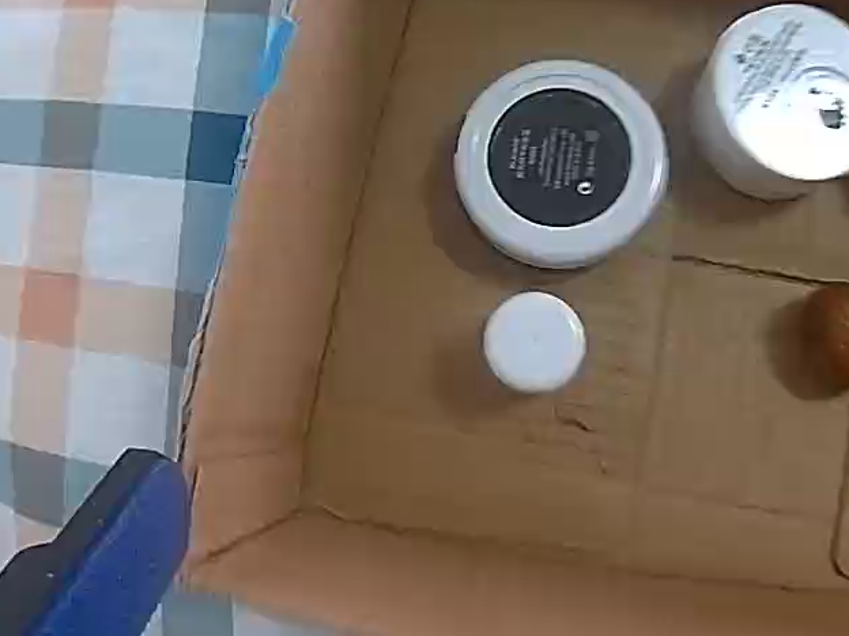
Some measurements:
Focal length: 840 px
the small white bottle located at (534, 344) width across = 0.03 metres
the small white bottle located at (534, 344) camera depth = 0.26 metres
